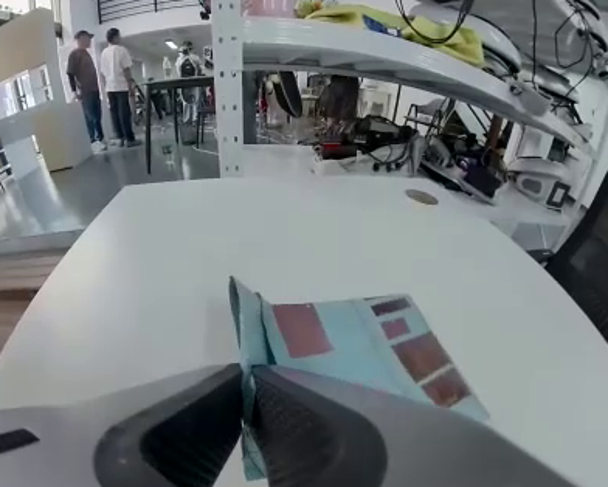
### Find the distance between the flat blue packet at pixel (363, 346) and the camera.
148 mm.

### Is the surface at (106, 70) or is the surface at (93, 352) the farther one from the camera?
The surface at (106, 70).

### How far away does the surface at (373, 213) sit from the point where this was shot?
325 mm.

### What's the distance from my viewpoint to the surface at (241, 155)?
450 mm.

